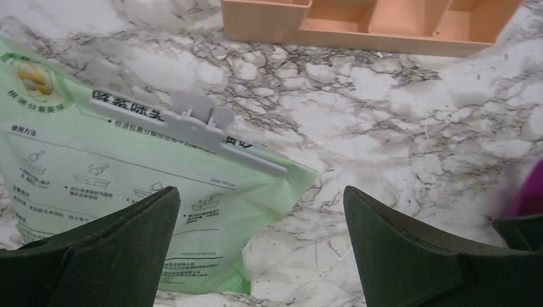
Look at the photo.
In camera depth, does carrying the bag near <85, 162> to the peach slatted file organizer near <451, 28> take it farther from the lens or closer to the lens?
farther
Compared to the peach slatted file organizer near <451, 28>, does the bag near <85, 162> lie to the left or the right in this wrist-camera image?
left
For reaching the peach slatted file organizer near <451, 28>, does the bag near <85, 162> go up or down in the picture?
up
